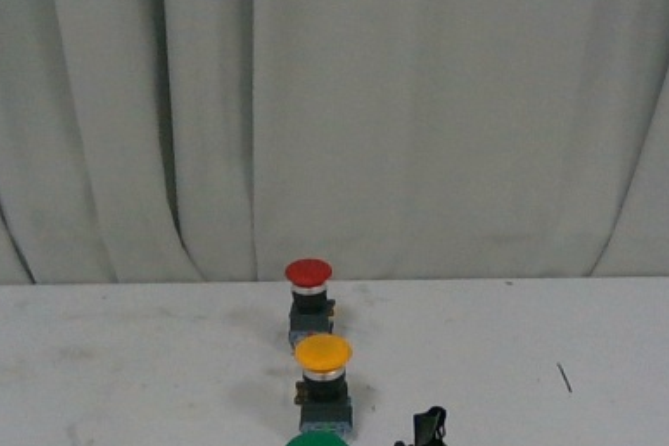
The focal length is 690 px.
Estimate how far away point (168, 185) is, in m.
0.62
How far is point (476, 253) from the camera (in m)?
0.66
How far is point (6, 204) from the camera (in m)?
0.63
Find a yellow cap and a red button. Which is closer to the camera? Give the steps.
Yellow cap: at (322, 353), depth ≈ 45.1 cm
Red button: at (306, 273), depth ≈ 54.9 cm
Comparison: 45.1 < 54.9
Closer: yellow cap
